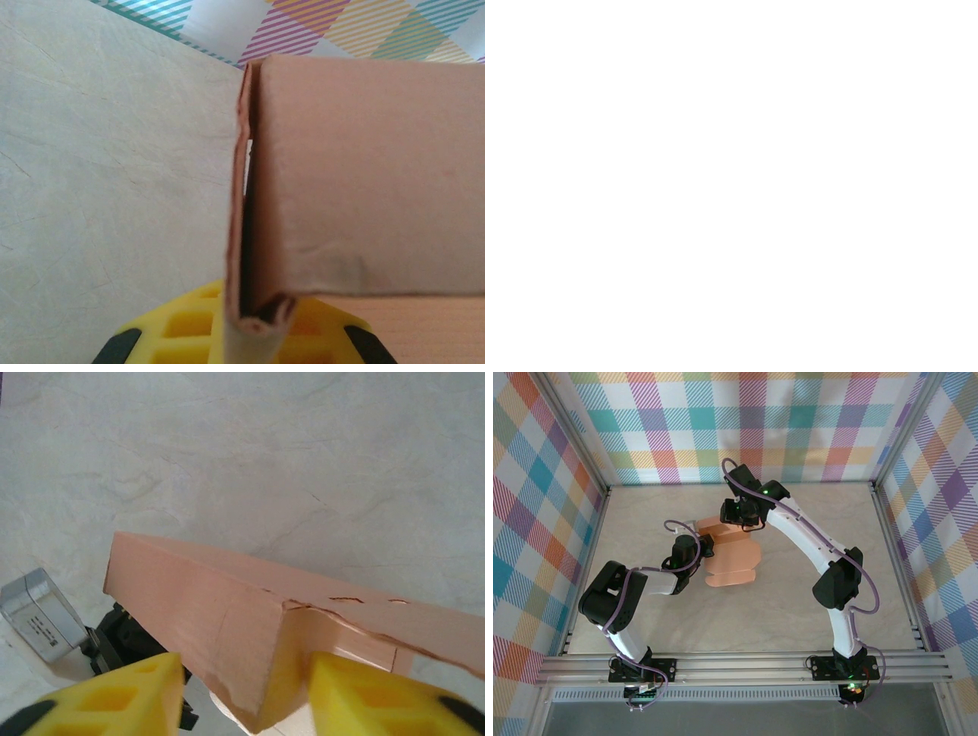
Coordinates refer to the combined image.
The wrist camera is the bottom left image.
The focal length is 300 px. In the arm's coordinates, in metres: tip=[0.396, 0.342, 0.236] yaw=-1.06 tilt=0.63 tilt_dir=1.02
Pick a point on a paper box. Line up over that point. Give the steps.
Paper box: pixel (227, 622)
Going straight down, the gripper lands at: (243, 667)
Error right in the image ≈ -0.005 m
Error up in the image ≈ 0.014 m
Image right, in the arm's axes = (cos(yaw), sin(yaw)) = (cos(-1.06), sin(-1.06)) = (0.489, -0.872)
Image up, in the arm's axes = (-sin(yaw), cos(yaw)) = (0.872, 0.489)
Move = error right × image right + error up × image up = -0.005 × (0.489, -0.872) + 0.014 × (0.872, 0.489) = (0.010, 0.011) m
Goal = tip + move = (0.396, 0.342) + (0.010, 0.011) = (0.406, 0.353) m
Distance to move = √(0.010² + 0.011²) = 0.015 m
Lined up before moving (within 0.02 m)? 0.015 < 0.02, so yes
